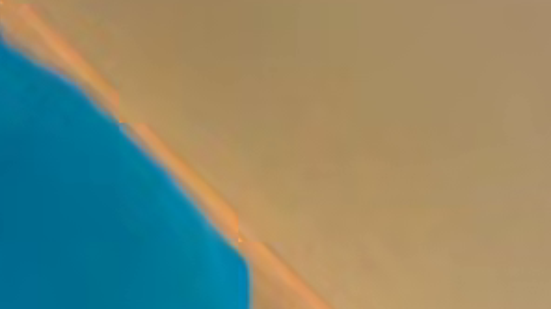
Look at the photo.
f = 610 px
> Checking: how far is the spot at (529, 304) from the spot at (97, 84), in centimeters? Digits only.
41.7
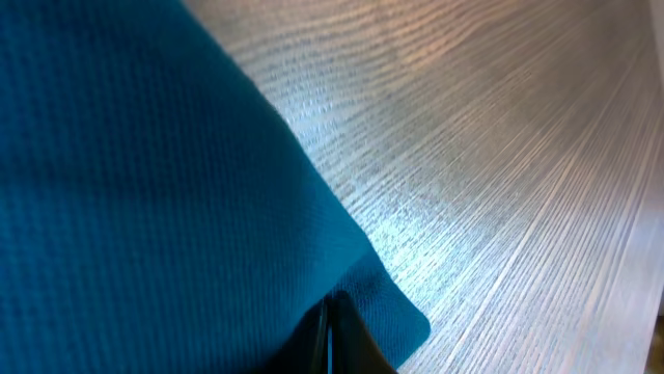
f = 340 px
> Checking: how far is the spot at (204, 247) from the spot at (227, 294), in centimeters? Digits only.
1.4
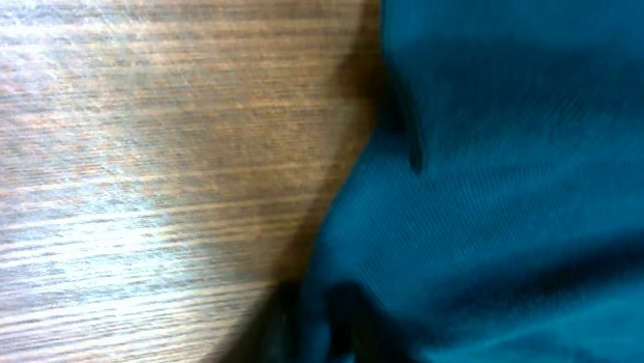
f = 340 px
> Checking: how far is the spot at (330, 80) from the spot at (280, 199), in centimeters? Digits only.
3.1
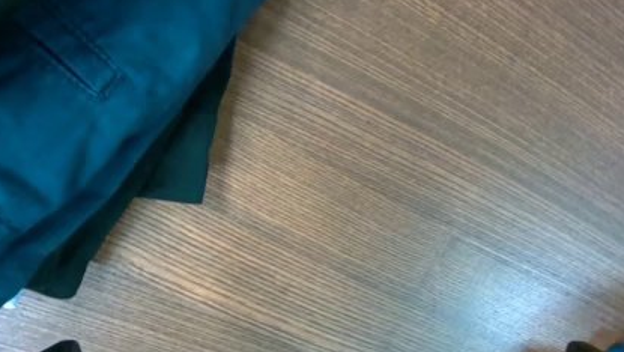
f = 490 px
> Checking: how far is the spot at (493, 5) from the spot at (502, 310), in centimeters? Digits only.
19.0
